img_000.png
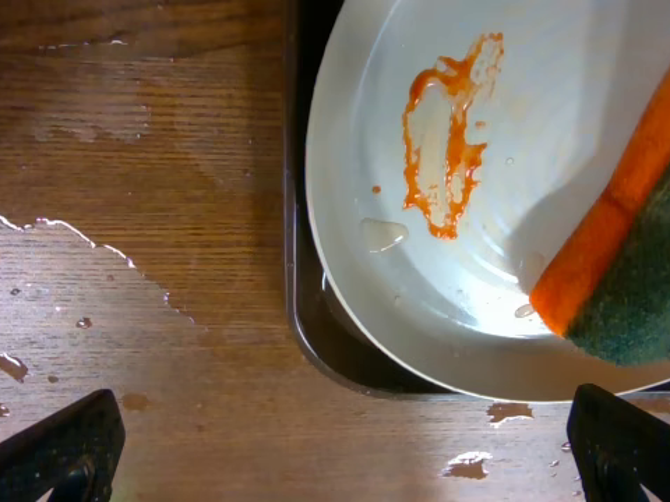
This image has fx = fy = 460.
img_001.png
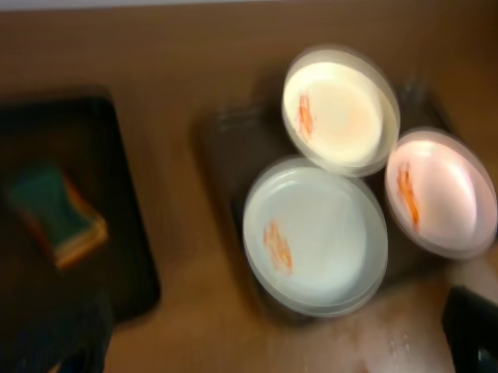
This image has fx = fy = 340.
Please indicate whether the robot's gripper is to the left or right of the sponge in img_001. right
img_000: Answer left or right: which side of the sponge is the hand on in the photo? left
